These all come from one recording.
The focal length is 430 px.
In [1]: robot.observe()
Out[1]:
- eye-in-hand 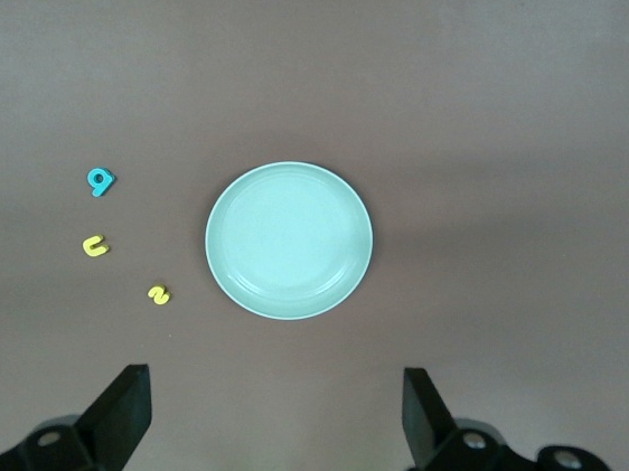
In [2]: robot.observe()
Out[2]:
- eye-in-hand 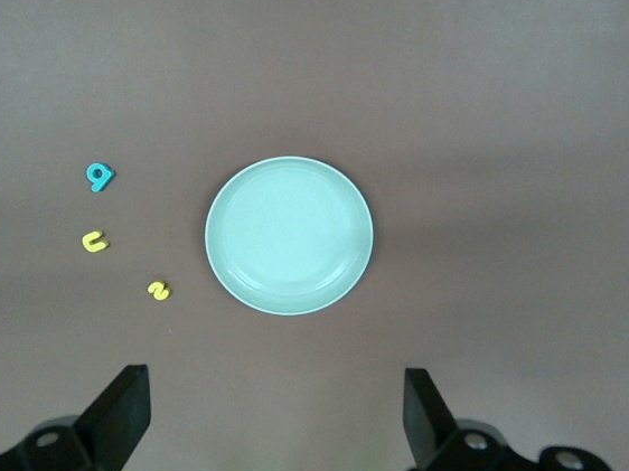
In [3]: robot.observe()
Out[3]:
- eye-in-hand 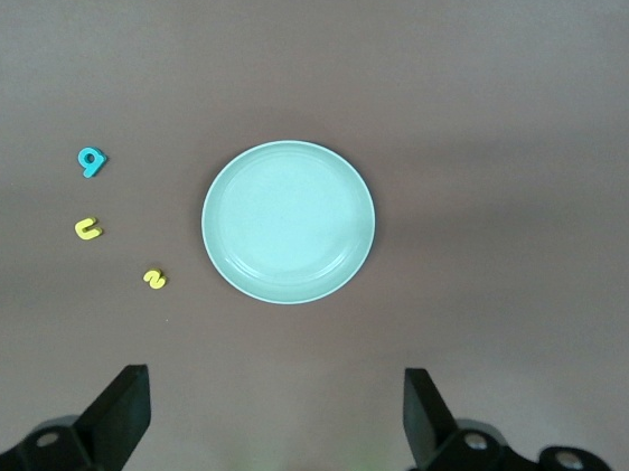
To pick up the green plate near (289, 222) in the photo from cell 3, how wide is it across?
0.199 m

